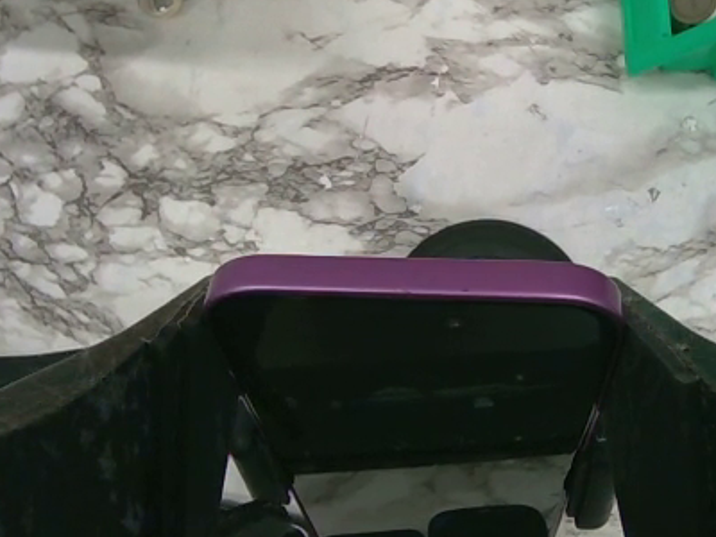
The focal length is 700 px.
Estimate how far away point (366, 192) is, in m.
0.404
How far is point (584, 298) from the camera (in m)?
0.113
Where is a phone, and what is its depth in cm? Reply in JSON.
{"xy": [425, 391], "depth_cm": 13.3}
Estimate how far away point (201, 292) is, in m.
0.132
